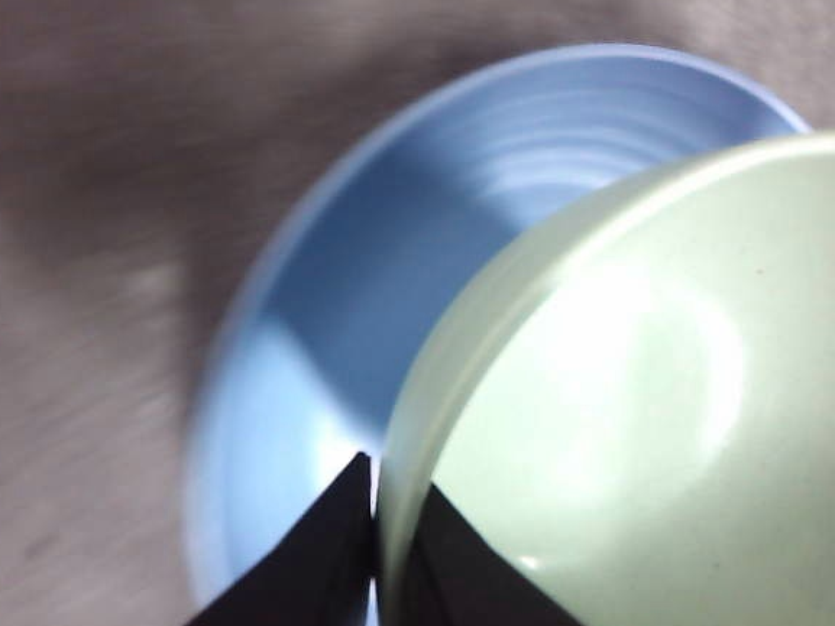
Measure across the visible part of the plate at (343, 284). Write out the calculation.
Physical size ≈ 16.0 cm
Edges: (188, 448), (686, 55)
Size in pixels = sqrt((686 - 188)^2 + (448 - 55)^2) = 634 px
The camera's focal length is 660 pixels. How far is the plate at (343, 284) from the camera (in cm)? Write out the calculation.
Distance from the camera = focal length * physical size / size in pixels = 660 * 16.0 / 634 = 16.7 cm
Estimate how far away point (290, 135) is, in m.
0.161
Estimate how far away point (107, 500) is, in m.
0.166
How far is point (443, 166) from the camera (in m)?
0.165
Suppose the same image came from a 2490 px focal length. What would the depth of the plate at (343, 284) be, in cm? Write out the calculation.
Distance from the camera = focal length * physical size / size in pixels = 2490 * 16.0 / 634 = 62.8 cm
